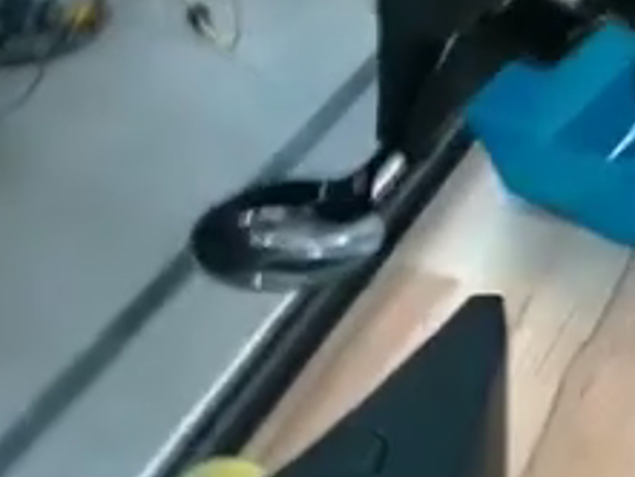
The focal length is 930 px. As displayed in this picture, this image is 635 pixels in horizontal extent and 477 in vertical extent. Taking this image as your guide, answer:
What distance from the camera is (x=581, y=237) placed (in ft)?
1.579

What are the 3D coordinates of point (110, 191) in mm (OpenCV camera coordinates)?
(-451, -111, 2219)

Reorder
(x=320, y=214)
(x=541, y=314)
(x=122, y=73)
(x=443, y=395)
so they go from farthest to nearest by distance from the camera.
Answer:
(x=122, y=73)
(x=541, y=314)
(x=320, y=214)
(x=443, y=395)

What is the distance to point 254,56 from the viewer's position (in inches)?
96.11

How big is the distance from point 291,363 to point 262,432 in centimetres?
3.7

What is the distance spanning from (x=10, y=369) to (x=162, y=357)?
31.7 cm

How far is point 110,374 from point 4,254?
1.758 feet

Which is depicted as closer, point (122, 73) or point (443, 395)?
point (443, 395)

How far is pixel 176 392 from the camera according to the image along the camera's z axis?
170.0 cm

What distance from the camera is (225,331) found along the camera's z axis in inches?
69.47

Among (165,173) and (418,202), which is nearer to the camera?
(418,202)

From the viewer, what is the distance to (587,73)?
1.802ft

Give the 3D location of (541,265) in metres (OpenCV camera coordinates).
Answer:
(0.117, 0.015, 0.478)

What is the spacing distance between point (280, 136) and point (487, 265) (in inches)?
66.24

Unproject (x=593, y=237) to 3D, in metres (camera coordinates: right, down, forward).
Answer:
(0.146, 0.000, 0.478)

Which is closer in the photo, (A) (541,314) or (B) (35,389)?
(A) (541,314)

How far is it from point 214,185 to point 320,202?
1836mm

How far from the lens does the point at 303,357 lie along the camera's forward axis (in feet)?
1.596

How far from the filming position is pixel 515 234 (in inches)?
19.70

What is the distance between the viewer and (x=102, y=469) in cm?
163.4

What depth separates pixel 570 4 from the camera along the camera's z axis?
0.766 ft

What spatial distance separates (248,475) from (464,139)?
265 mm

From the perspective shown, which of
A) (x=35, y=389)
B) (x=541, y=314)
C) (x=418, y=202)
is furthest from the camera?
(x=35, y=389)
